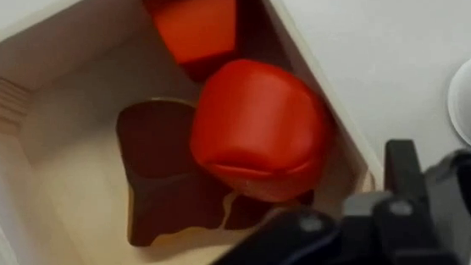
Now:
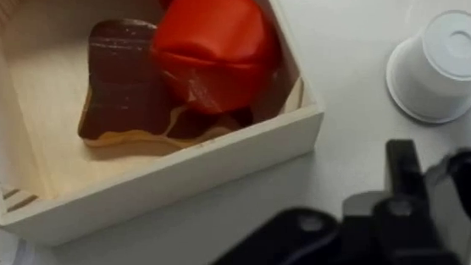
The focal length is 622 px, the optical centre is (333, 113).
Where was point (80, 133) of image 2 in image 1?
[131, 240]
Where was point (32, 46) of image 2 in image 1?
[56, 143]
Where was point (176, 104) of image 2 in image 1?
[227, 192]
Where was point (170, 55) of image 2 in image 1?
[218, 166]
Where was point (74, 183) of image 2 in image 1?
out of view
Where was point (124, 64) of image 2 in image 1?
[161, 154]
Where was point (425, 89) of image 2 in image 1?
out of view
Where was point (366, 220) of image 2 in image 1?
on the gripper
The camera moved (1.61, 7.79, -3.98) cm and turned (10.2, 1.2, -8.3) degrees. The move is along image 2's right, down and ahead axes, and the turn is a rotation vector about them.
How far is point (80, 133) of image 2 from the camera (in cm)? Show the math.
Match in image 1: (131, 240)
Lens distortion: small
Without the rotation = (131, 240) rotated by (-10.2, -1.2, 8.3) degrees = (80, 328)
Parallax in y = 328 - 133 = 195 px
Pixels from centre = 328 - 113 = 215 px
Depth = (focal length × move down - pixels from centre × move ahead) / parallax = (622 × 7.79 - 215 × (-3.98)) / 195 = (4845.38 - (-855.7)) / 195 = 5701.08 / 195 = 29.2 cm
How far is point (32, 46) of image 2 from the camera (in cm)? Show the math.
Match in image 1: (56, 143)
Lens distortion: small
Without the rotation = (56, 143) rotated by (-10.2, -1.2, 8.3) degrees = (25, 214)
Parallax in y = 214 - 46 = 168 px
Pixels from centre = 214 - 113 = 101 px
Depth = (focal length × move down - pixels from centre × move ahead) / parallax = (622 × 7.79 - 101 × (-3.98)) / 168 = (4845.38 - (-401.98)) / 168 = 5247.36 / 168 = 31.2 cm
